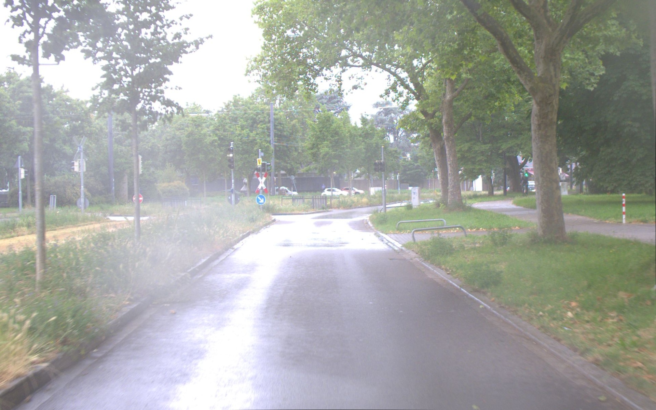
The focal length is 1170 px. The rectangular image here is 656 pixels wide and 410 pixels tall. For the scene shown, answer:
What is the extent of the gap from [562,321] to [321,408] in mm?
5340

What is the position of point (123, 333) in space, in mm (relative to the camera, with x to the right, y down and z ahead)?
(-2068, 1349, 11964)

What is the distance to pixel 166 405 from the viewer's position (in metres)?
8.17

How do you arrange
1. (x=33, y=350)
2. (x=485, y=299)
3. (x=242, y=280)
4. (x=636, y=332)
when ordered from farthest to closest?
(x=242, y=280) → (x=485, y=299) → (x=636, y=332) → (x=33, y=350)

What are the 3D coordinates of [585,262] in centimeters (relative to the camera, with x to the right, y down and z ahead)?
(425, 101, 1918)

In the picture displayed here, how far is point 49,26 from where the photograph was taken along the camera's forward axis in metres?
13.5

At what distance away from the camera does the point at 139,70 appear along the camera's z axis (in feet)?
66.4

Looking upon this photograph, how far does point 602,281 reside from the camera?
15.1m

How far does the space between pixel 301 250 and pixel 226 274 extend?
721cm

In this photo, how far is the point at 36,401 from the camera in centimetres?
824

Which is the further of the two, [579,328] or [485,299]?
[485,299]

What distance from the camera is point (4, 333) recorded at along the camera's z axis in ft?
32.8

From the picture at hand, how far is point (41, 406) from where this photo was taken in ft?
26.7

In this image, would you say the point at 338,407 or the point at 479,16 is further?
the point at 479,16

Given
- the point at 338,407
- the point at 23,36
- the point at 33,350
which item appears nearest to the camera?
the point at 338,407

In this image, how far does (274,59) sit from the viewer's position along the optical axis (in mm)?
52120

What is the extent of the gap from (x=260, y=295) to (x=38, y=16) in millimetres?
5000

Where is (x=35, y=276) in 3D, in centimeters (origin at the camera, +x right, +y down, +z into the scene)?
(-325, 85, 1314)

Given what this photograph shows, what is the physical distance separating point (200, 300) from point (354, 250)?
12.7 m

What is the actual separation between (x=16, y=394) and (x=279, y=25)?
4455 cm

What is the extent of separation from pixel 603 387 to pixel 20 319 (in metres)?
5.10

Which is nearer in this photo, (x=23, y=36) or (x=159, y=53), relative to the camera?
(x=23, y=36)

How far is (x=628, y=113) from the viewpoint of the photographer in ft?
164
